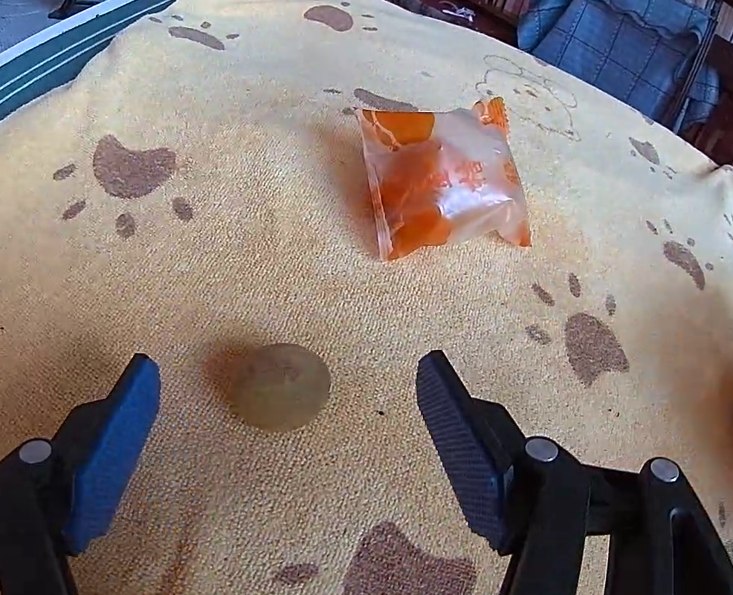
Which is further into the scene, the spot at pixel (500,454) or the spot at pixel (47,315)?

spot at pixel (47,315)

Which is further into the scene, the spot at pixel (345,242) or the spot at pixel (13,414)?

spot at pixel (345,242)

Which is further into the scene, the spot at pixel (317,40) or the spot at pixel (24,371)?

spot at pixel (317,40)

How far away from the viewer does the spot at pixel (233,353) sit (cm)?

15.0

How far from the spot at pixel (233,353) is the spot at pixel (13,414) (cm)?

7.8

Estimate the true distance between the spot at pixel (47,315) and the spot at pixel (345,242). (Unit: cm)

12.4

